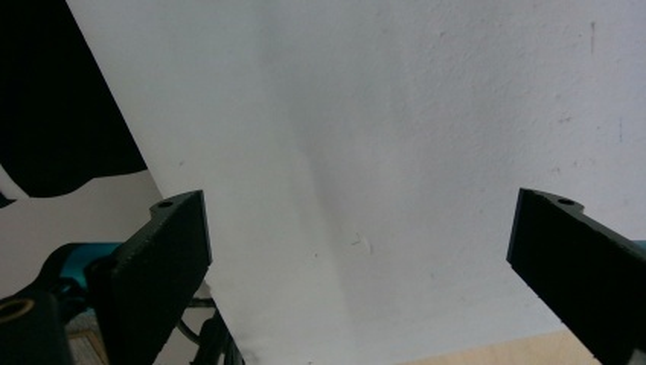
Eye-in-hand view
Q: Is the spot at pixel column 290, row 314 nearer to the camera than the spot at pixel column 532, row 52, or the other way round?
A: spot at pixel column 532, row 52
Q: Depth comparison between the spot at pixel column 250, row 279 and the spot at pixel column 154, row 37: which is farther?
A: spot at pixel column 250, row 279
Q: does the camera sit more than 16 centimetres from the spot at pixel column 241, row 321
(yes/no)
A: yes
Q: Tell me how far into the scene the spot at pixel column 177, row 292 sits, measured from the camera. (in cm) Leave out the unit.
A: 7.8
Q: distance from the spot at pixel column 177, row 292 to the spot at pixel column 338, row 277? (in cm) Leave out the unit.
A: 14.3
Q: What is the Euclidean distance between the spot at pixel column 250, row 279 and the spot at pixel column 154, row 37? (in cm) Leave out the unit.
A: 14.7
